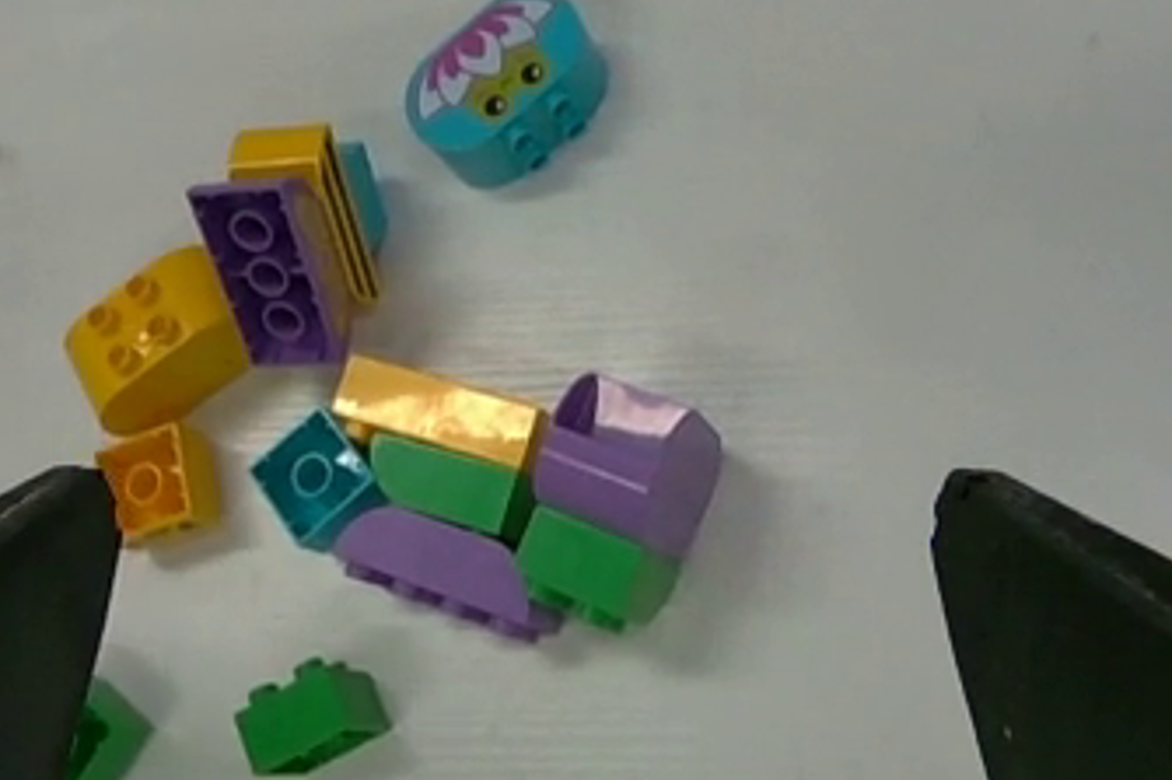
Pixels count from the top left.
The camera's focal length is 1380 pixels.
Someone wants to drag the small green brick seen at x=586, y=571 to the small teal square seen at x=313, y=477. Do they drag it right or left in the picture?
Left.
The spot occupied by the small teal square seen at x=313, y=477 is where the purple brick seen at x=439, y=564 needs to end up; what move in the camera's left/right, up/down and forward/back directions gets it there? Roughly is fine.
Left: 4 centimetres, up: 2 centimetres, forward: 4 centimetres.
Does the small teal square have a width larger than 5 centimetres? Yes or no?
No.
